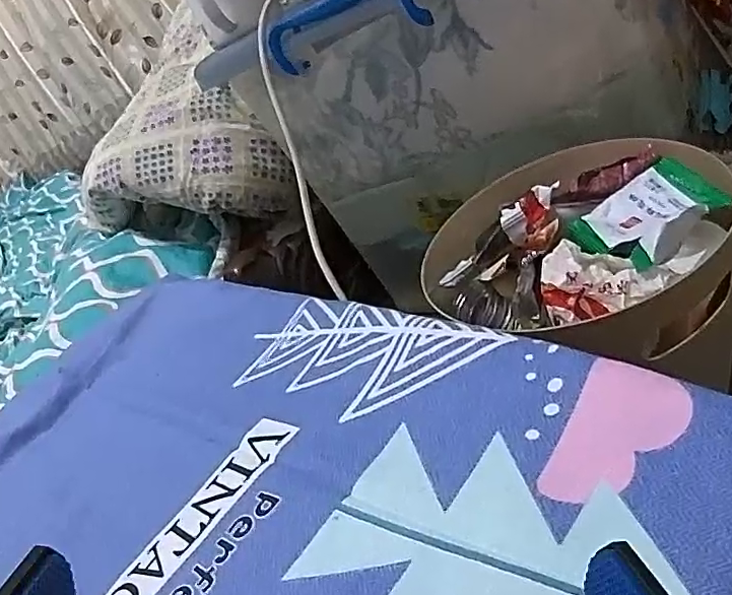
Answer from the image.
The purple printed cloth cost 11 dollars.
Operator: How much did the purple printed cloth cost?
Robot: 11 dollars
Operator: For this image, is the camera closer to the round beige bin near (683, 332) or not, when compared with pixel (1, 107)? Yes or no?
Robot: Yes.
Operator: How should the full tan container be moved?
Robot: Keep it upright to avoid spills
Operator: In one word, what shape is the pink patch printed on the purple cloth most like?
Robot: Cloud
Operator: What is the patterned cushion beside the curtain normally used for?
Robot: Resting or leaning on
